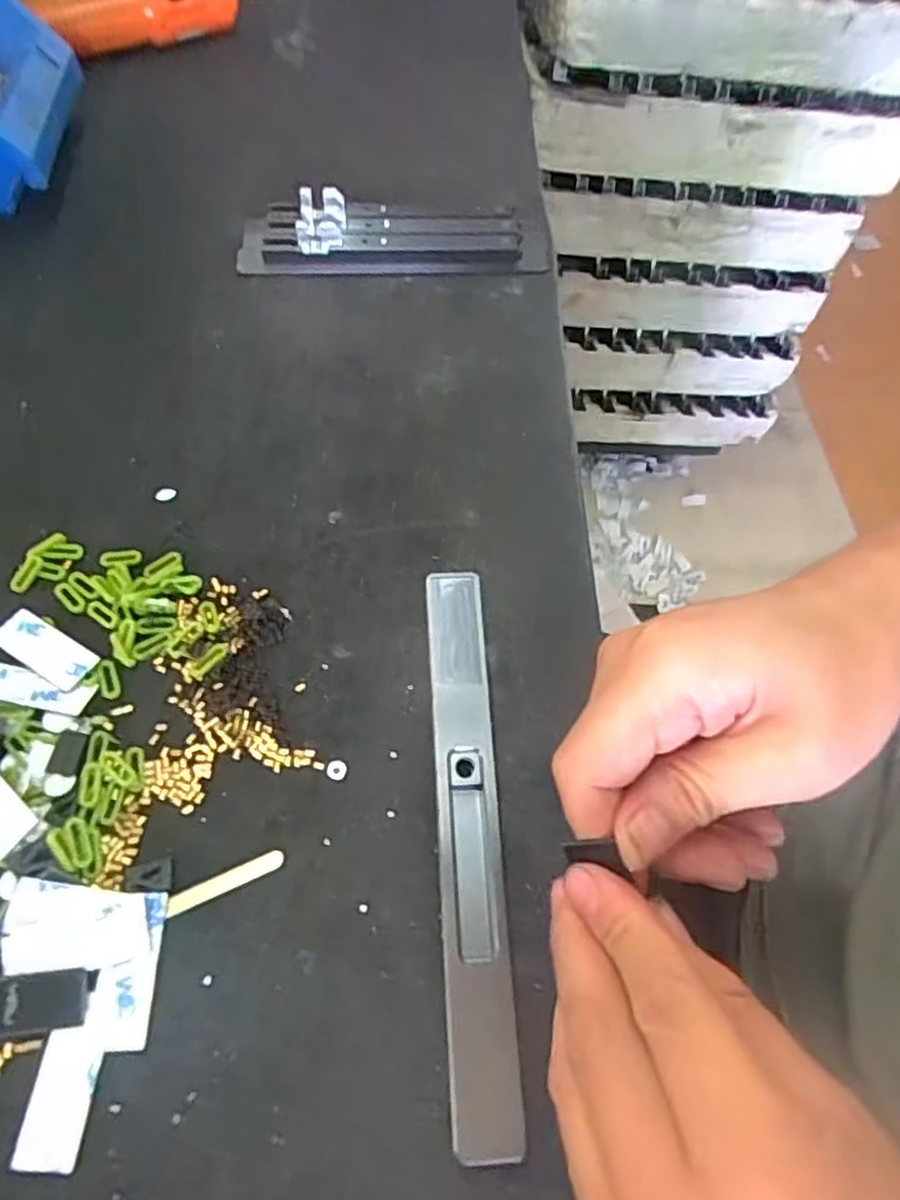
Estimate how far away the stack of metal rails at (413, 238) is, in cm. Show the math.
Opposite edges: (240, 240), (547, 238)
Actual span ~ 21.0 cm
Apparent span = sqrt((547 - 240)**2 + (240 - 238)**2) = 307 px
Focal length ~ 700 px
Depth = focal length * actual span / apparent span = 700 * 21.0 / 307 = 47.9 cm
